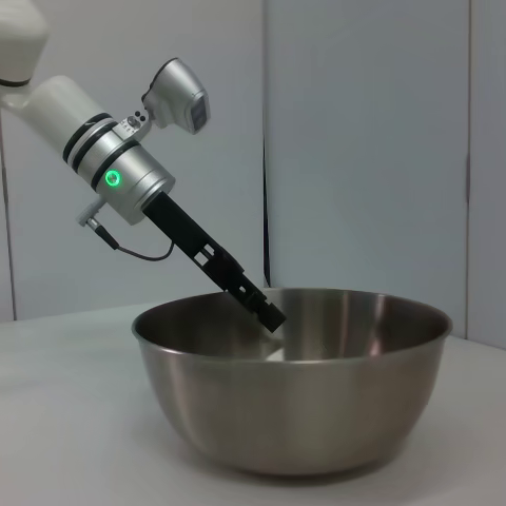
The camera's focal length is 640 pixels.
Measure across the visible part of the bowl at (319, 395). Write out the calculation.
Actual size ≈ 18.3 cm
Edge pixels: (151, 382), (434, 382)
Apparent size = 434 - 151 = 283 px
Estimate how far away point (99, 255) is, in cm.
92.9
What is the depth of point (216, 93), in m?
0.98
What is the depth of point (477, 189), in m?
0.69
